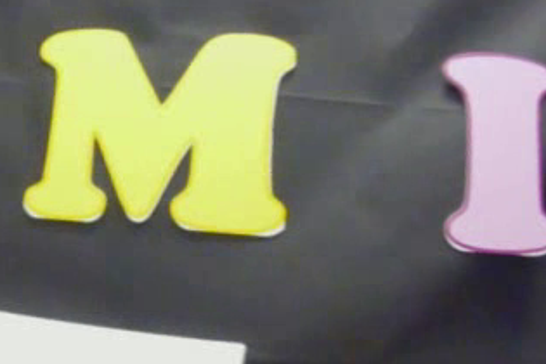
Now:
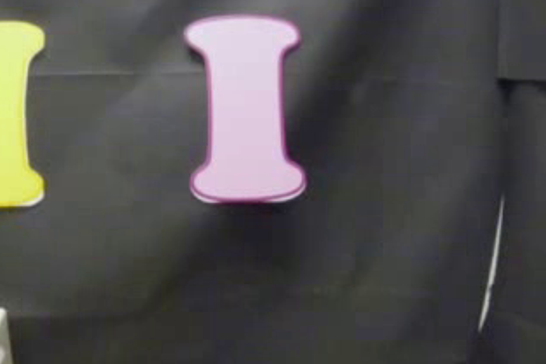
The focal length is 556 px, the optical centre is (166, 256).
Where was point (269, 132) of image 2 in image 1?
[527, 181]
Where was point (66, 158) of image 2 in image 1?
[311, 188]
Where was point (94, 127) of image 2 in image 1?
[344, 157]
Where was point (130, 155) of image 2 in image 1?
[380, 191]
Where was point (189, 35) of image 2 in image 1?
[449, 70]
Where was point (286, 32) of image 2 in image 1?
[544, 76]
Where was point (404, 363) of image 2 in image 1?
out of view
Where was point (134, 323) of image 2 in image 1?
out of view
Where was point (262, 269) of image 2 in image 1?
[502, 328]
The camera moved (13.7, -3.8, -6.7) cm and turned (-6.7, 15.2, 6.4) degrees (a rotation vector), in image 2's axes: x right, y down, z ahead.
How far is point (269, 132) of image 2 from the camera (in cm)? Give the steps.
Match in image 1: (527, 181)
Lens distortion: too large to triangulate
Depth by eye ≈ 79.9 cm
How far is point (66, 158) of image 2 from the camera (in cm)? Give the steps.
Match in image 1: (311, 188)
Lens distortion: too large to triangulate
Depth by eye ≈ 78.9 cm
